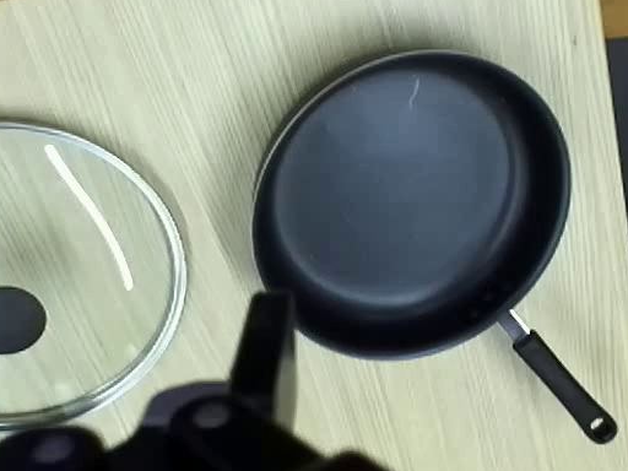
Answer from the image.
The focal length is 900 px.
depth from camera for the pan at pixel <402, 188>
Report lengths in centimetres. about 78.9 cm
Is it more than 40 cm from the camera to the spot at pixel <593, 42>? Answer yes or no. yes
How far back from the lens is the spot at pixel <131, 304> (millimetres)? about 768 mm
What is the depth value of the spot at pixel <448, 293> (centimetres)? about 83.3 cm
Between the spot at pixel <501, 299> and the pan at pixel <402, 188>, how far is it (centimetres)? about 13.8 cm
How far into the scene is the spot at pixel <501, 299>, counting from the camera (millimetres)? about 812 mm
